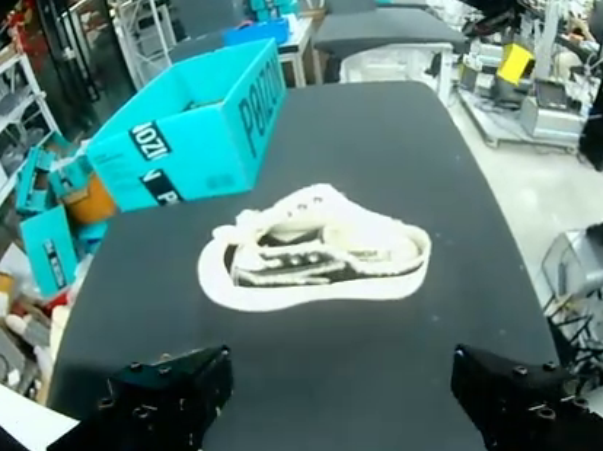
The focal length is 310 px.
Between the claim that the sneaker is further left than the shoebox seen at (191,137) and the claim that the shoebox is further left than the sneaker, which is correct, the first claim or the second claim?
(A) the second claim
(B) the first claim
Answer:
(A)
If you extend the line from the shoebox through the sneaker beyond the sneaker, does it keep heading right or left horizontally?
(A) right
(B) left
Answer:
(A)
